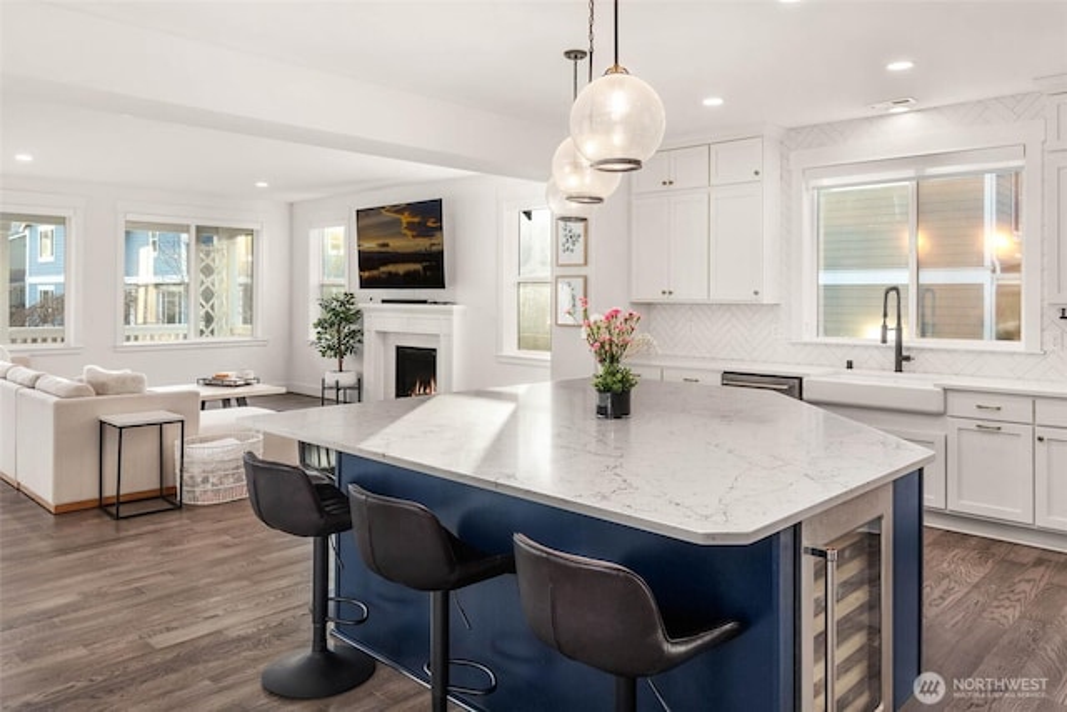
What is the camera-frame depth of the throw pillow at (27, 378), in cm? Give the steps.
Opposite edges: (6, 371), (38, 381)
Physical size across the line of sight ≈ 23.2 cm
Apparent size = √((38 − 6)² + (381 − 371)²) = 34 px
Focal length ≈ 780 px
Distance = focal length × physical size ÷ apparent size = 780 × 23.2 ÷ 34 = 532.2 cm
